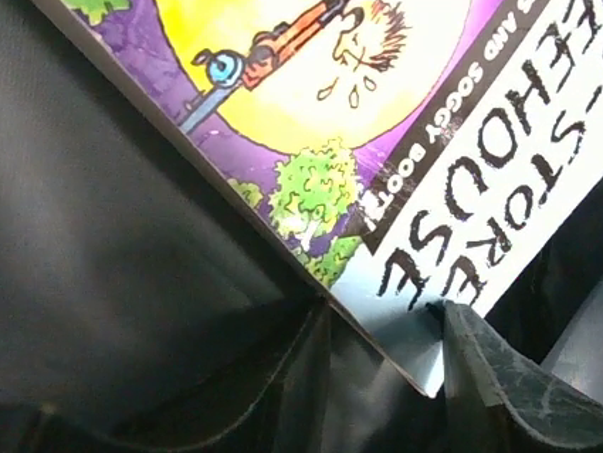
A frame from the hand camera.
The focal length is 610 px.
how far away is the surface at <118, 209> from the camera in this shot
Approx. 113 mm
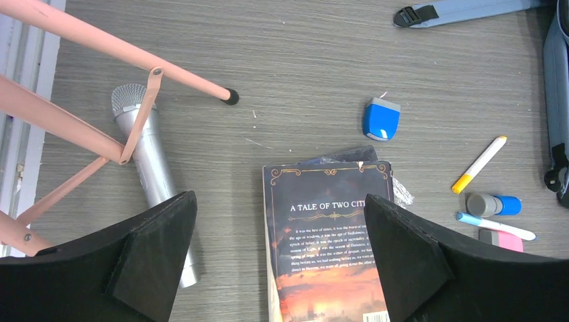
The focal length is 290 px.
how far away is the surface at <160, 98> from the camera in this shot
Approx. 367 mm
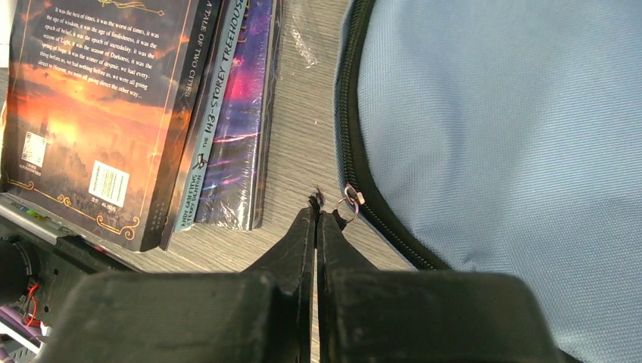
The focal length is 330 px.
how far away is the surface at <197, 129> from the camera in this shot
Approx. 222 mm
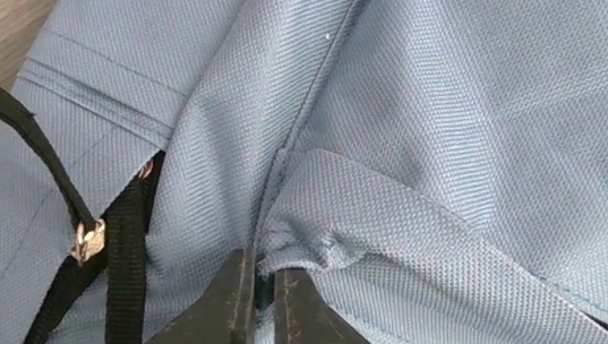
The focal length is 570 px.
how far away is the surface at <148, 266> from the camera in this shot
Approx. 156 mm
